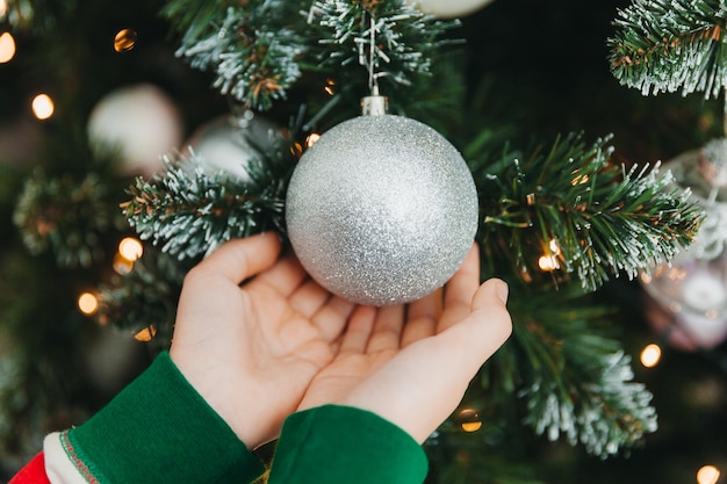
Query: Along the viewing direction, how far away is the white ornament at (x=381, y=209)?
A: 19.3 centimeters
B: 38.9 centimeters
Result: B
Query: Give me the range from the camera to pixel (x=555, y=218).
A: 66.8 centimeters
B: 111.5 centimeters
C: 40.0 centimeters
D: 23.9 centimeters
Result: C
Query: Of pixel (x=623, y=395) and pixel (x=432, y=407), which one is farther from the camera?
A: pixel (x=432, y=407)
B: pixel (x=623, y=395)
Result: B
